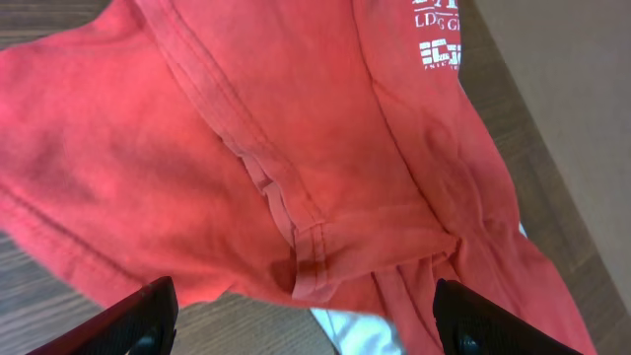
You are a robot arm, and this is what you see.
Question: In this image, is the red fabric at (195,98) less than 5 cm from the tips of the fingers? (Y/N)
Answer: N

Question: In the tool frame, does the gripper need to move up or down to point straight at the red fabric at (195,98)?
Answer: up

